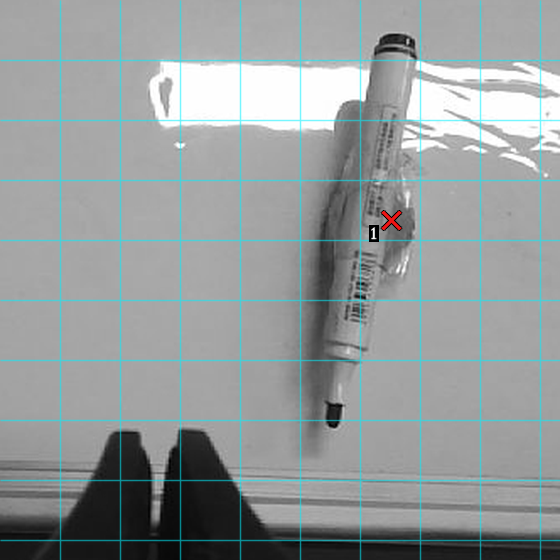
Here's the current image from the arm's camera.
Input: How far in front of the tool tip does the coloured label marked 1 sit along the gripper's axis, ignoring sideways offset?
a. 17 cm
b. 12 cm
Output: a
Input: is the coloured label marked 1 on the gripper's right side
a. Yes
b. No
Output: a
